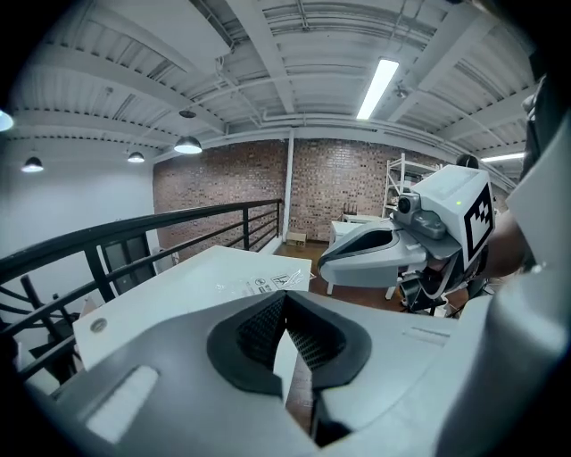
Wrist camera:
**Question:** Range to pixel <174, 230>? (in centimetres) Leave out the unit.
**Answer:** 419.3

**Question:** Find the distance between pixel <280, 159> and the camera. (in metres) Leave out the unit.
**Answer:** 2.892

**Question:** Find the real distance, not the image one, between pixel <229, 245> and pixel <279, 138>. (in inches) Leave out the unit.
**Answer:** 104.9

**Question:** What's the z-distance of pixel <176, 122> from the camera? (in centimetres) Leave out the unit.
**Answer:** 238.1

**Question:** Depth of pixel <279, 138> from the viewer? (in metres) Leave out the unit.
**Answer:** 2.764

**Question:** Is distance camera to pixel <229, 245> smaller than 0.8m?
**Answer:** No

